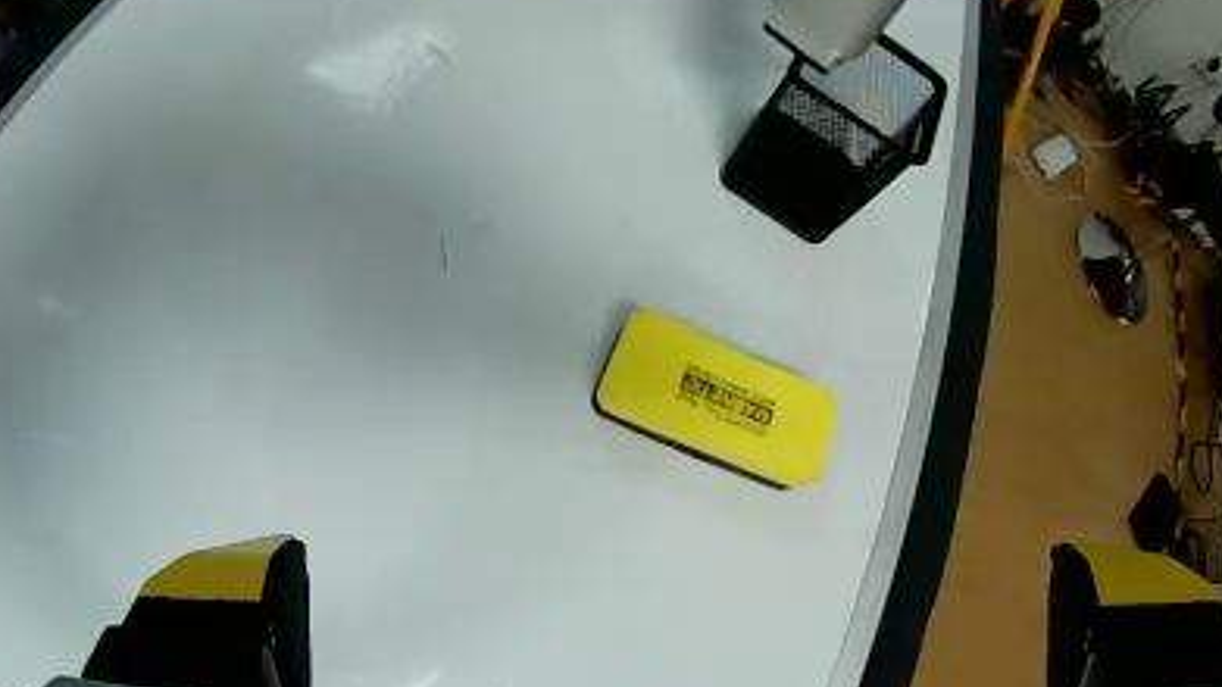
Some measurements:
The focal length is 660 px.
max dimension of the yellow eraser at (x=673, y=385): 11 centimetres
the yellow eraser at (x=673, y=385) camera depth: 29 centimetres
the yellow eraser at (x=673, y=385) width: 5 centimetres
